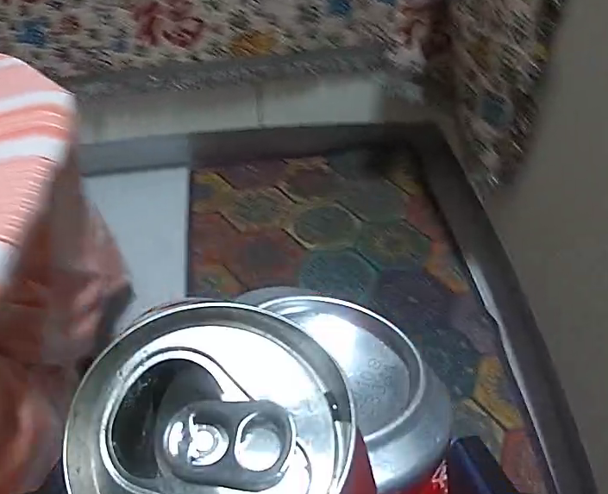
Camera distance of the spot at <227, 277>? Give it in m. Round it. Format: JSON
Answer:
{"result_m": 0.86}
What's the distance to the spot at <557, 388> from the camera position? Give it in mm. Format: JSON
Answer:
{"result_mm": 623}
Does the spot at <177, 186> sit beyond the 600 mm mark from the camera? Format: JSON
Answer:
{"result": true}
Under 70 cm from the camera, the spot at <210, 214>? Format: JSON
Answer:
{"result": false}
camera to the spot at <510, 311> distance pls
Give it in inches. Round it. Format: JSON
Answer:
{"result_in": 30}
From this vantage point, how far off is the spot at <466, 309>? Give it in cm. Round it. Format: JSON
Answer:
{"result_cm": 81}
